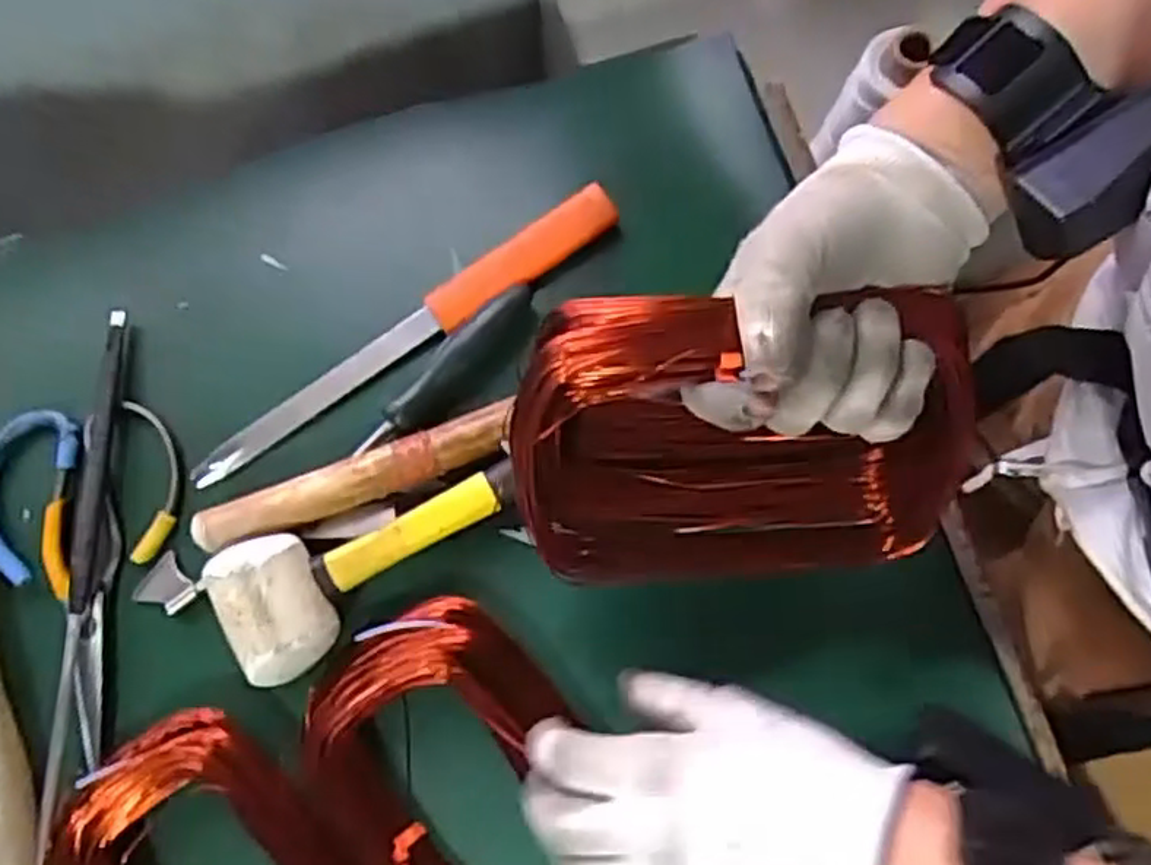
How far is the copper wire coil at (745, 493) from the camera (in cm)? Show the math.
Edge pixels: (508, 443), (977, 428)
True span ≈ 19.2 cm
Span in pixels = sqrt((977 - 508)^2 + (443 - 428)^2) = 469 px
Focal length ≈ 930 px
Depth = focal length * true span / span in pixels = 930 * 19.2 / 469 = 38.1 cm
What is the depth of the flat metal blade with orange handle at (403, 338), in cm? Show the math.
Edge pixels: (194, 480), (612, 198)
True span ≈ 27.5 cm
Span in pixels = sqrt((612 - 194)^2 + (480 - 198)^2) = 504 px
Depth = focal length * true span / span in pixels = 930 * 27.5 / 504 = 50.7 cm
